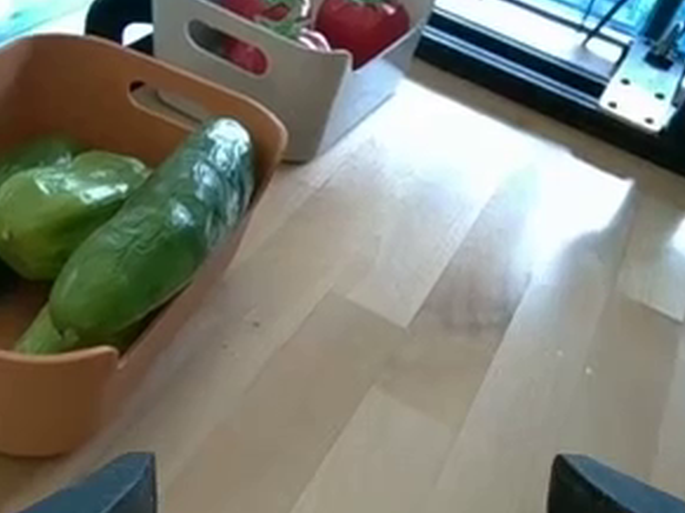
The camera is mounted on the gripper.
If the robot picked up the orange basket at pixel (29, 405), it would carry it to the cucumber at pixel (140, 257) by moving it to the right in the frame.
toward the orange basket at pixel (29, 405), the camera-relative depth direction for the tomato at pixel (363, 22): closer
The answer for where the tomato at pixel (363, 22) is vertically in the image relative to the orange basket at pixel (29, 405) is up.
